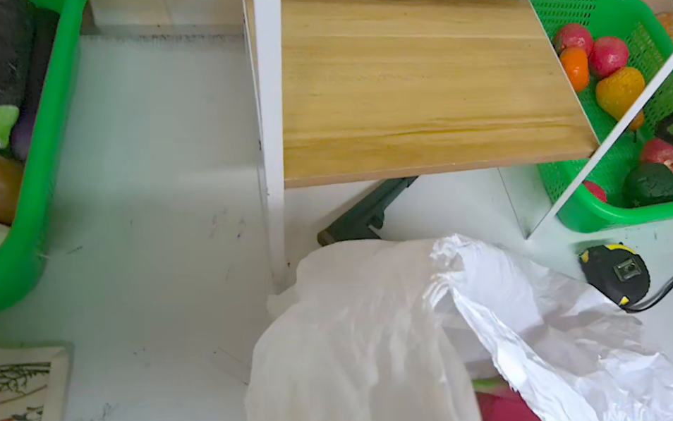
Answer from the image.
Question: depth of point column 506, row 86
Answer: I'd say 0.420 metres.

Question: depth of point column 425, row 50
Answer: I'd say 0.435 metres.

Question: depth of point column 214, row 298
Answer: I'd say 0.485 metres.

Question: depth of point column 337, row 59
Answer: I'd say 0.421 metres.

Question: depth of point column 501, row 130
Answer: I'd say 0.393 metres.

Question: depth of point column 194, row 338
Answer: I'd say 0.467 metres.

